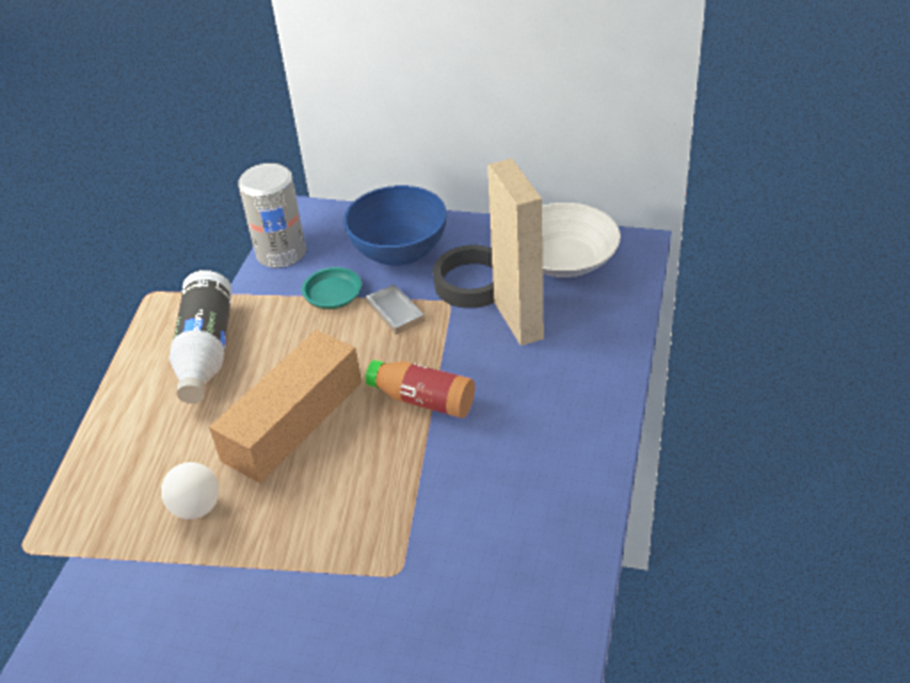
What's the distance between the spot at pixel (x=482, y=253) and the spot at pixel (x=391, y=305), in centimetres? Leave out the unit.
13.5
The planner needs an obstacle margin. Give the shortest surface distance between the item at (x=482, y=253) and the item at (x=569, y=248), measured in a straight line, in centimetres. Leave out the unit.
1.2
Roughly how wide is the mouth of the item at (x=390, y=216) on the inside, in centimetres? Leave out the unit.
12.3
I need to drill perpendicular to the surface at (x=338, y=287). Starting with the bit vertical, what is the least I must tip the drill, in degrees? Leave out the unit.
1
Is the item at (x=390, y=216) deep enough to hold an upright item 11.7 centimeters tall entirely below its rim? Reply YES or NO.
NO.
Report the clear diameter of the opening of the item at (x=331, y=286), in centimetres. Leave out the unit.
6.6
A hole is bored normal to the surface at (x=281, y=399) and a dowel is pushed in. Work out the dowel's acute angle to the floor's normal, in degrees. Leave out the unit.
0
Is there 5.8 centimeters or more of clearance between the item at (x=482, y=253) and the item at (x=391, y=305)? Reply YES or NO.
NO.
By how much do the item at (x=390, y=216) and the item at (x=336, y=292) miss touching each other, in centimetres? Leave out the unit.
2.4
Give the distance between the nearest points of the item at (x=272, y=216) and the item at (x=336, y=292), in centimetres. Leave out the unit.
4.3
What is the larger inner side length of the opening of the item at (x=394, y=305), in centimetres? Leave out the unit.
6.4
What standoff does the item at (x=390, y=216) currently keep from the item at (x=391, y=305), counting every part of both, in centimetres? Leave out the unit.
2.7
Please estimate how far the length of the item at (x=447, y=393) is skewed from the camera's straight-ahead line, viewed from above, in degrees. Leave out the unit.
63
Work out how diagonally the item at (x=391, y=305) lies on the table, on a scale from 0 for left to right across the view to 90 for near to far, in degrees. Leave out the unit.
58
